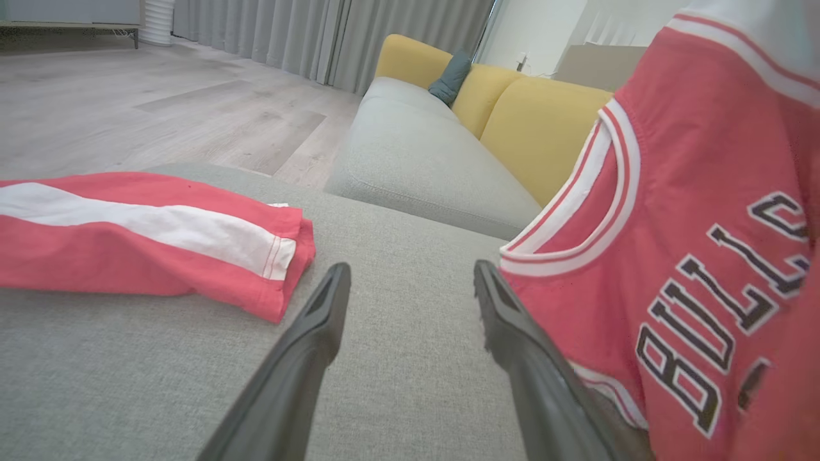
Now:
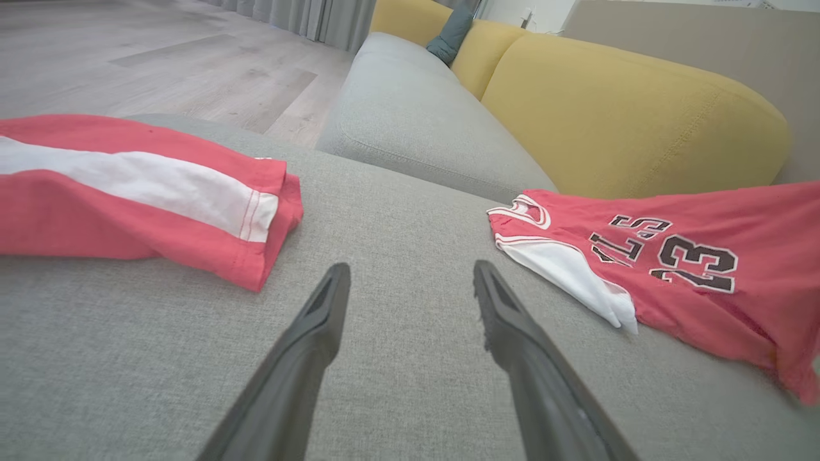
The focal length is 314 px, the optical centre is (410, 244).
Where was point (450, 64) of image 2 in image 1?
[450, 105]
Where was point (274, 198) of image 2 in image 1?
[293, 242]
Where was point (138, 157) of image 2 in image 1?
[181, 210]
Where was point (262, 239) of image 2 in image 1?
[282, 277]
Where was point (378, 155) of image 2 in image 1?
[382, 195]
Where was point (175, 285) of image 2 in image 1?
[208, 317]
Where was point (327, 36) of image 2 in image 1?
[336, 79]
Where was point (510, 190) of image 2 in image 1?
[506, 224]
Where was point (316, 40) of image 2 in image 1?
[325, 83]
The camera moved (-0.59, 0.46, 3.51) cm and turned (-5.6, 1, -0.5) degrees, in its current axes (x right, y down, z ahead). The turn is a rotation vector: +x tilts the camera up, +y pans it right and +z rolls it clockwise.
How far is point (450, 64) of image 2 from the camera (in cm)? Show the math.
In image 1: (450, 105)
Lens distortion: small
With the camera's turn undone = (450, 105) rotated by (5.6, -1, 0.5) degrees = (448, 67)
Parallax in y = 67 - 64 = 3 px, too small to triangulate
Estimated depth: about 216.3 cm
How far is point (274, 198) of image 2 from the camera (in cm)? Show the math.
In image 1: (293, 242)
Lens distortion: small
With the camera's turn undone = (293, 242) rotated by (5.6, -1, 0.5) degrees = (286, 210)
Parallax in x = 286 - 274 = 12 px
Pixels from centre = 286 - 410 = -124 px
Depth = (focal length * move right - pixels from centre * move ahead) / parallax = (314 * (-0.59) - (-124) * 3.51) / 12 = (-185.26 - (-435.24)) / 12 = 249.98 / 12 = 20.8 cm
